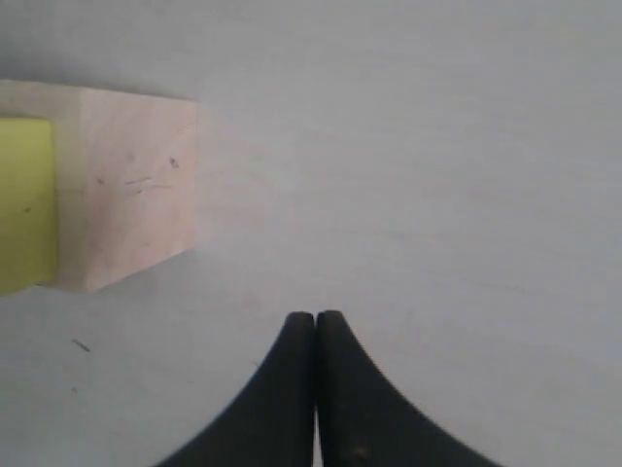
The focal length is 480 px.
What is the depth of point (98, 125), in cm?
17.9
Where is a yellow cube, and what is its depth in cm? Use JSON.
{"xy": [29, 257], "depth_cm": 17.4}
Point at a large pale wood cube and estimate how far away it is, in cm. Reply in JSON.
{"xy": [126, 150], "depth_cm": 19.7}
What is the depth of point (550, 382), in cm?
21.6
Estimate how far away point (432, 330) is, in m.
0.23
